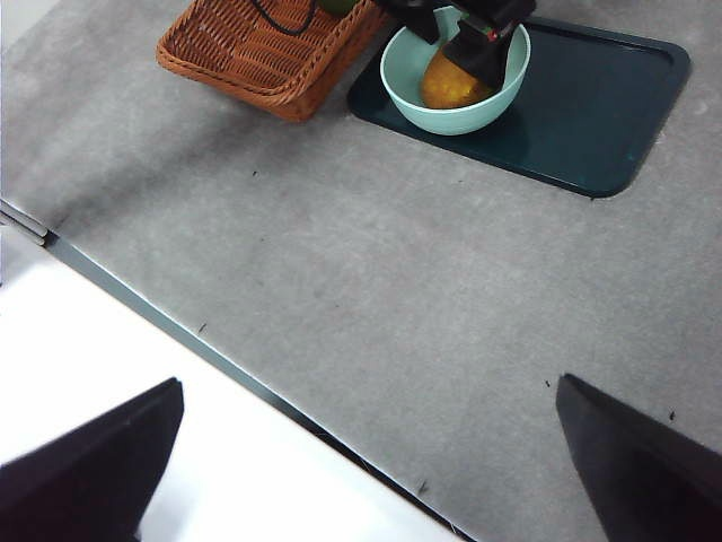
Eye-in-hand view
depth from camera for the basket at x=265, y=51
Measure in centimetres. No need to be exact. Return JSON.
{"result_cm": 55}
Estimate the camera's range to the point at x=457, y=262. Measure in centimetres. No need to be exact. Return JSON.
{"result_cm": 39}
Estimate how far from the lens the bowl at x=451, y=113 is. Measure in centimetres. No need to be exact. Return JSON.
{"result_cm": 39}
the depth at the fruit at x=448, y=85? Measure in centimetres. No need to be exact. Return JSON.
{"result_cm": 42}
